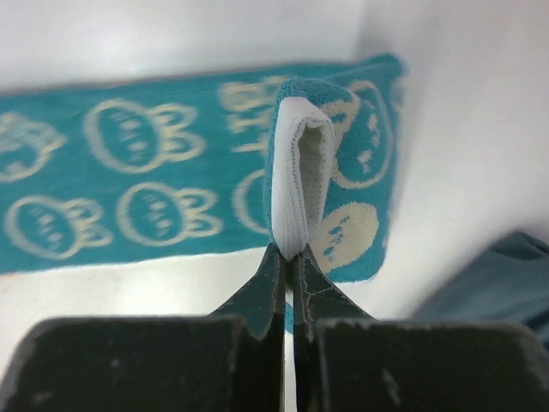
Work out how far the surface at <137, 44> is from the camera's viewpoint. Looks like 8.4 inches.
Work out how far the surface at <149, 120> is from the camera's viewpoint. Looks like 9.1 inches.
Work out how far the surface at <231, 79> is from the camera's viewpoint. Looks like 8.6 inches.
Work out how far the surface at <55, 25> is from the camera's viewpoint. Looks like 8.2 inches.
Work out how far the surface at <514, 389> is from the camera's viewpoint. Looks like 1.2 inches.
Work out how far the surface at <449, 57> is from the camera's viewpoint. Looks like 8.4 inches.
